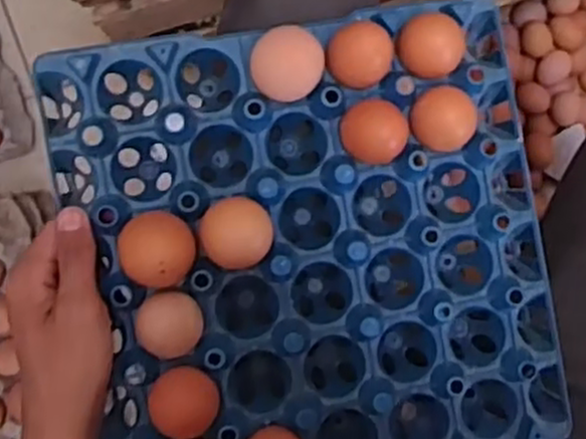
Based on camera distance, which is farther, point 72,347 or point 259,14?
point 259,14

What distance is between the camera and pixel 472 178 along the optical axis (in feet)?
1.606

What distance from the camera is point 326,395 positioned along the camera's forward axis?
0.485 metres

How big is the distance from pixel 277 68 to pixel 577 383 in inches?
12.53

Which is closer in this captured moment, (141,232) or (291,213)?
(141,232)

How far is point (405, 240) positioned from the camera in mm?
480

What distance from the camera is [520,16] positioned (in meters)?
1.045

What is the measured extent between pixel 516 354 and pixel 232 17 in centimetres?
29.5

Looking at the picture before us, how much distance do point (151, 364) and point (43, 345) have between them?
0.215 ft

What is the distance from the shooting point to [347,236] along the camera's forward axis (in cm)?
47.5

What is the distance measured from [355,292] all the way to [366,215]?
0.193 ft

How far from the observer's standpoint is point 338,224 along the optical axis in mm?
478

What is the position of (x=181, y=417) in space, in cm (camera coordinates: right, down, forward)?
(-6.3, 11.2, 45.1)

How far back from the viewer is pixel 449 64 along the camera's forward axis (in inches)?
18.18

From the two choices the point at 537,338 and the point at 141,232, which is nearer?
the point at 141,232

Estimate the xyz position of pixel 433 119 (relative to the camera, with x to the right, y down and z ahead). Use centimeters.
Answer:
(8.5, -6.1, 46.4)

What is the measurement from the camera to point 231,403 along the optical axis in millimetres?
478

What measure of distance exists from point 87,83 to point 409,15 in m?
0.197

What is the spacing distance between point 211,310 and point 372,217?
0.405 feet

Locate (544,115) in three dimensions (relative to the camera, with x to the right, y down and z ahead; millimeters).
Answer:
(348, -145, 1061)

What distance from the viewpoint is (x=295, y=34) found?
0.450m
